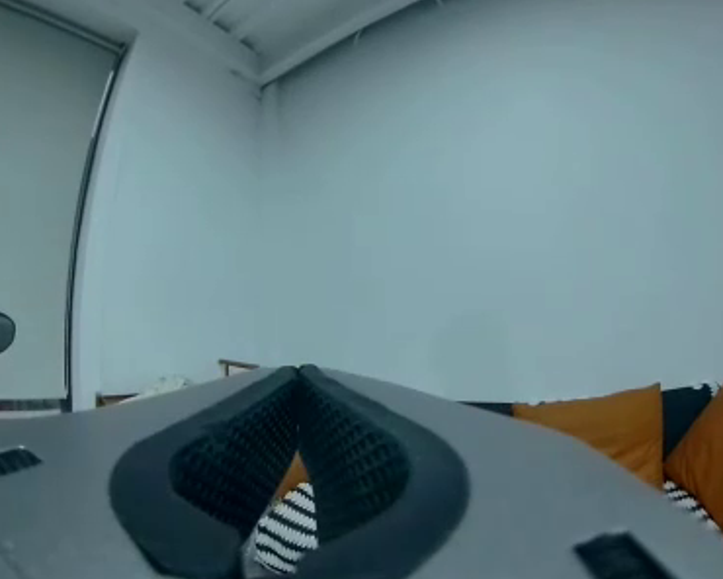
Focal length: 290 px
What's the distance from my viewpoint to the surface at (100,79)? It's about 44.8 in away.
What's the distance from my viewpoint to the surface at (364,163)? It's about 72.8 in away.
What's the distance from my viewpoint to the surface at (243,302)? It's about 78.5 in away.
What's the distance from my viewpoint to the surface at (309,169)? It's about 80.6 in away.
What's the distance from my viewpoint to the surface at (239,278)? It's about 77.6 in away.
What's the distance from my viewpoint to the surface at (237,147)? It's about 78.0 in away.
